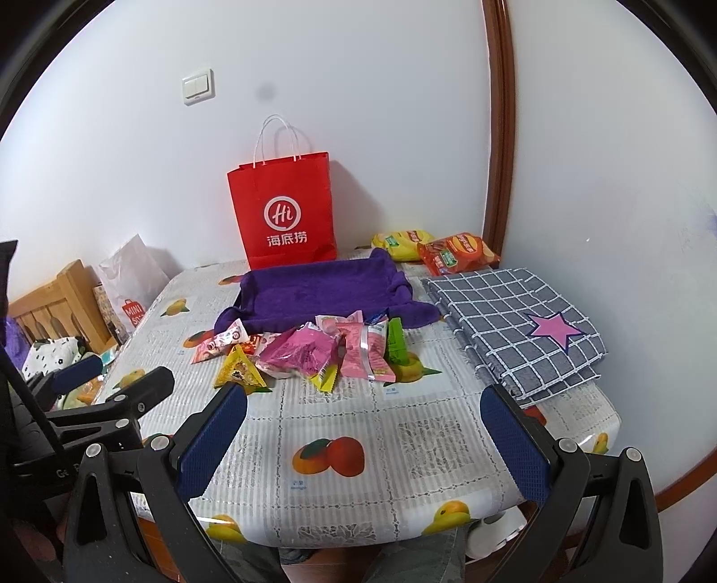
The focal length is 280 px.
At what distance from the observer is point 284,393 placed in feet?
1.182

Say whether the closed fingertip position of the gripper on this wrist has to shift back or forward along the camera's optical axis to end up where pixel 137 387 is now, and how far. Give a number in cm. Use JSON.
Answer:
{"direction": "back", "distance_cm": 2.6}

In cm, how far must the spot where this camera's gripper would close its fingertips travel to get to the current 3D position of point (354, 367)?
25.8

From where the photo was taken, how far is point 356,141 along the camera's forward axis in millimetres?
608

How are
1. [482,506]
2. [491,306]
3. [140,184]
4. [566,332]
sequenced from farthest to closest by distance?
[140,184], [491,306], [566,332], [482,506]

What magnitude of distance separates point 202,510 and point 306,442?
16.0cm

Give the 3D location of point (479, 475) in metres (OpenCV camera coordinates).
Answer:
(0.128, 0.188, 0.246)

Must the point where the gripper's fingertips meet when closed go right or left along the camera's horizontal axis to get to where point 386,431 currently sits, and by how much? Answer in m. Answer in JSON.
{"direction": "right", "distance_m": 0.026}

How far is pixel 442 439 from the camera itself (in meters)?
0.293

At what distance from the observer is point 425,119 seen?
1.927ft

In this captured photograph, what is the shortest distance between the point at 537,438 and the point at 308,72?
29.63 inches

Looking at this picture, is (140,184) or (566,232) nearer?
(566,232)

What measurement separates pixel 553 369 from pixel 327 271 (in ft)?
1.619

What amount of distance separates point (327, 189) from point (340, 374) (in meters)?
0.396

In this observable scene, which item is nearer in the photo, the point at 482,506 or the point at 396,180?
the point at 482,506

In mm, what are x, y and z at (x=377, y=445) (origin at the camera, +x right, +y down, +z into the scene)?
(15, 163, 293)

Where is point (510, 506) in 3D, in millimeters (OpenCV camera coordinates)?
(166, 229, 219)

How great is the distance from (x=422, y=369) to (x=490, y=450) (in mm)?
159

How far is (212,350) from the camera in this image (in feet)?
1.339

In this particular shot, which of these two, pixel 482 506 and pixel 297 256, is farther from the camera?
pixel 297 256

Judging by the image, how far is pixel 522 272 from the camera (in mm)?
556

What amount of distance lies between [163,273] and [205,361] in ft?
1.574

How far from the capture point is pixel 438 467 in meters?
0.262

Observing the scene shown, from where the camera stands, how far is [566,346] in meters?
0.351

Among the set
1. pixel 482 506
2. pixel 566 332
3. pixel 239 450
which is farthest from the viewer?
pixel 566 332

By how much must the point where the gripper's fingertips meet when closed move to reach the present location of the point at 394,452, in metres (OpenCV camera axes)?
(0.034, 0.132, 0.156)

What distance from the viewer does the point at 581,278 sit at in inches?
18.01
